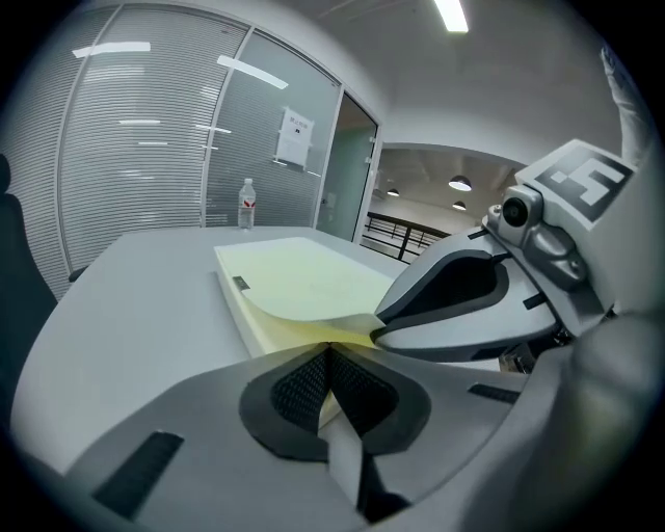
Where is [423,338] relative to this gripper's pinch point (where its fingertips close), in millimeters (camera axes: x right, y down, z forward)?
(40, -17, -42)

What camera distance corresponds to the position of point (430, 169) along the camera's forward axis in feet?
10.44

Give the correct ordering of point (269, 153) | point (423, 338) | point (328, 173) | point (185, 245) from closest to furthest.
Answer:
point (423, 338) → point (185, 245) → point (269, 153) → point (328, 173)

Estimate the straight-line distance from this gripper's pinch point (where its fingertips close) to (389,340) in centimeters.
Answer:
4.2

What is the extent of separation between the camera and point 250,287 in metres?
0.16

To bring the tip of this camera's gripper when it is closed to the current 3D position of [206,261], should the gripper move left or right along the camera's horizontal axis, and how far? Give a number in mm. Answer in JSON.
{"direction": "left", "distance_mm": 295}

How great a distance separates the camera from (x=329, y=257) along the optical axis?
316 millimetres

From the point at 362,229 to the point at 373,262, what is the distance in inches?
78.02

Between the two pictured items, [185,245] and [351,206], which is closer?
[185,245]

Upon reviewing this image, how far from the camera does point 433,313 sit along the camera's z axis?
0.241 ft

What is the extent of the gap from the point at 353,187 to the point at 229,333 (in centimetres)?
234.7

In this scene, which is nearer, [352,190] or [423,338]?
[423,338]

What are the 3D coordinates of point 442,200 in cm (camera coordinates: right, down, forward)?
(323.0, -189.1, 368.5)

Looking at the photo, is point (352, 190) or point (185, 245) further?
point (352, 190)

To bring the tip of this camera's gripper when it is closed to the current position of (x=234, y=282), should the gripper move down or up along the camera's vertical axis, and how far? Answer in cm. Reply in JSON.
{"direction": "up", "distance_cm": 3.5}

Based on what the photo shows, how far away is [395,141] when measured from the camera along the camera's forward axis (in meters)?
1.86

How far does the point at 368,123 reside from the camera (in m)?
1.73

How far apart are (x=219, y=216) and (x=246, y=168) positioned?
419 millimetres

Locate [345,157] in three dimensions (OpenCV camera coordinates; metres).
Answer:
(0.227, -1.450, 1.828)

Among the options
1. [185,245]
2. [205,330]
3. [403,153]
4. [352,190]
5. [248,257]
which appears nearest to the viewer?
[205,330]

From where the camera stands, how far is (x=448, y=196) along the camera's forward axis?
357.2 centimetres

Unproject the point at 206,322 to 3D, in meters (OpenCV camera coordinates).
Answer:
(-0.157, 0.073, 0.166)

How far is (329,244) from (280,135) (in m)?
1.13

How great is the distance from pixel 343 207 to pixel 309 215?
735 mm

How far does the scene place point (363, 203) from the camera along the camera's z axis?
2.26m

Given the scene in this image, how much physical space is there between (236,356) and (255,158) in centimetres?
136.1

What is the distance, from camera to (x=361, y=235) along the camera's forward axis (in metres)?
2.50
